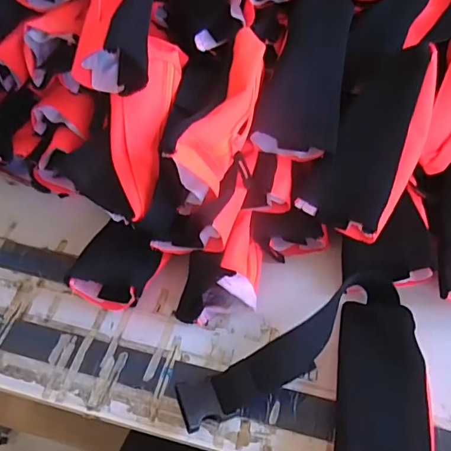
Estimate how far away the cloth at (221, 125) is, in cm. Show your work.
Opposite edges: (261, 41), (191, 177)
True span ≈ 16.7 cm
Span in pixels = √((261 − 191)² + (177 − 41)²) = 153 px
Focal length ≈ 450 px
Depth = focal length × true span ÷ span in pixels = 450 × 16.7 ÷ 153 = 49.1 cm
